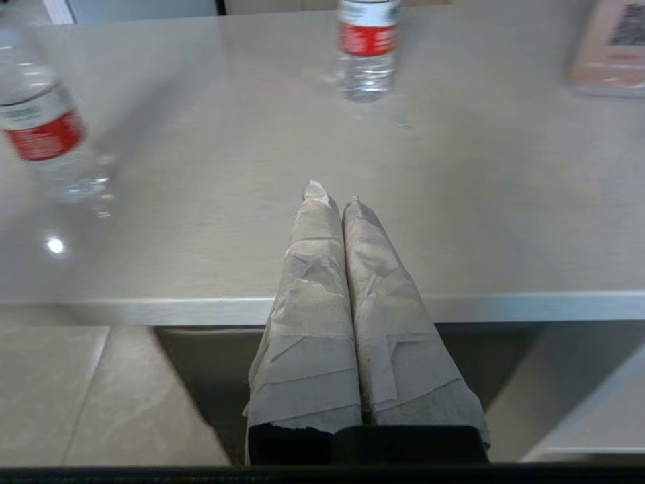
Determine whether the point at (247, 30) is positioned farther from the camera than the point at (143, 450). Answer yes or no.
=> no
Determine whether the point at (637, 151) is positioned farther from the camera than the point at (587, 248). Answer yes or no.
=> yes
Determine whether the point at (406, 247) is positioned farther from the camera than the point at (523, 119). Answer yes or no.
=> no
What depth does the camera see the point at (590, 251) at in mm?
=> 369
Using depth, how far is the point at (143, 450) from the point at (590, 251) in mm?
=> 1079
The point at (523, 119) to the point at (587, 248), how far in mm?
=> 198
